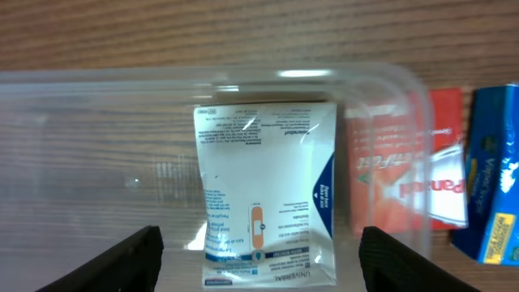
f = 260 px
### In normalised coordinates running from -1 at the left edge to +1 at the right edge, is the container @ (x=100, y=174)'s horizontal coordinate negative or positive?
negative

### To get the blue box @ (x=487, y=240) more centred, should the arm rotate the camera a bit left?
no

### With pixel x increasing to the right, is the image centre's x minus the container @ (x=100, y=174)'s x-coordinate negative or positive?
positive

